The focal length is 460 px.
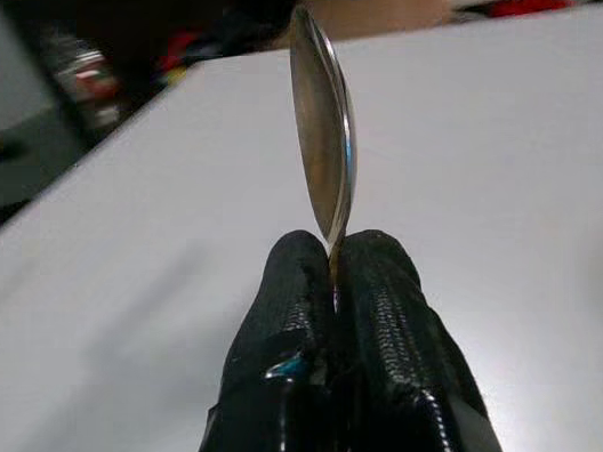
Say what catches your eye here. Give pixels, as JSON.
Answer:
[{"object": "spoon", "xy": [323, 139]}]

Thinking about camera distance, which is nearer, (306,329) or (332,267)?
(306,329)

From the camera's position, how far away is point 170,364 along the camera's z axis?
289mm

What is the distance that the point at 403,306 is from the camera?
69 mm

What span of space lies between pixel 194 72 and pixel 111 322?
0.609m

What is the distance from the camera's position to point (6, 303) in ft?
1.299

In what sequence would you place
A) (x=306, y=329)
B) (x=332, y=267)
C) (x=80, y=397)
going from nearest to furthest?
(x=306, y=329), (x=332, y=267), (x=80, y=397)

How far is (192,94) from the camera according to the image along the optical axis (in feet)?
2.504

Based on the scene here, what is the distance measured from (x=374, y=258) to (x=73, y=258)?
0.405 metres

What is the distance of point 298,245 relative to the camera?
84 millimetres

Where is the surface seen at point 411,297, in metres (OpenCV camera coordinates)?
(0.017, 0.011, 0.072)

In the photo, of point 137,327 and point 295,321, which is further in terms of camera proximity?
point 137,327

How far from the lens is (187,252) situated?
376mm

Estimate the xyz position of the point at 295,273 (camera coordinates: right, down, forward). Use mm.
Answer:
(-1, 8, 76)

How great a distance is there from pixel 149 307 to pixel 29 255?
0.193 meters

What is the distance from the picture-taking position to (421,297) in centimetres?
7.4

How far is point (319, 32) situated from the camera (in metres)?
0.099

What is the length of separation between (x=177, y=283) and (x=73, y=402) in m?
0.103
